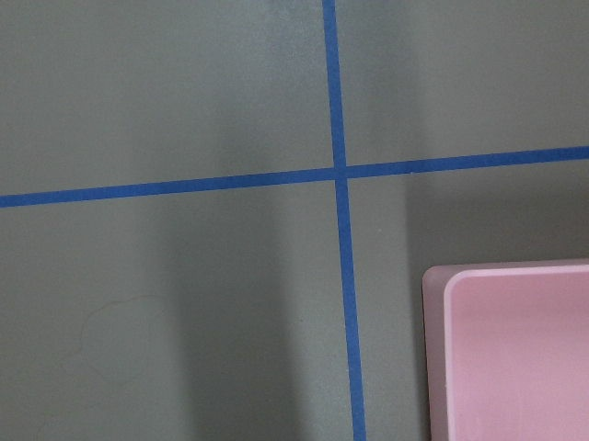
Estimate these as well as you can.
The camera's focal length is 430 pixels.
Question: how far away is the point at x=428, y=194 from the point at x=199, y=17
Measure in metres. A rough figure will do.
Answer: It's about 0.24 metres.

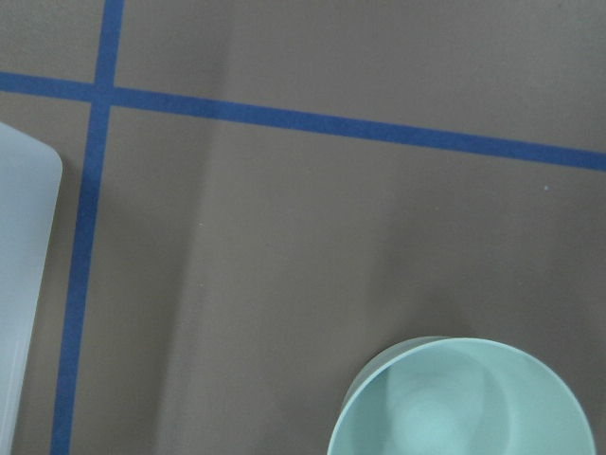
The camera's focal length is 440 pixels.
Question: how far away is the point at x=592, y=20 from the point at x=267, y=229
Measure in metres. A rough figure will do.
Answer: It's about 0.21 metres.

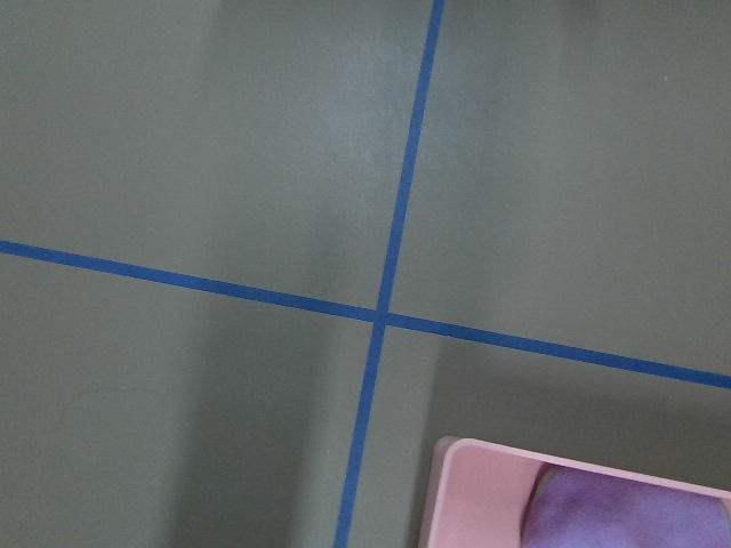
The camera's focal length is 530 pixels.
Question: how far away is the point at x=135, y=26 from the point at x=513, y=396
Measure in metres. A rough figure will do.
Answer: It's about 0.45 metres.

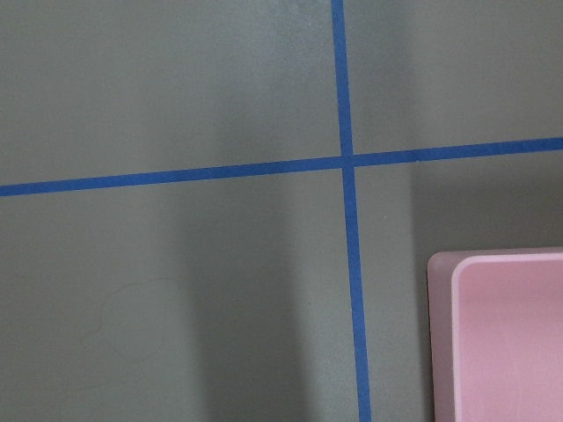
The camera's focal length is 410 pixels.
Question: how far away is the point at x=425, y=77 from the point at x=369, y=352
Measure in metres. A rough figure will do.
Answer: It's about 0.23 metres.

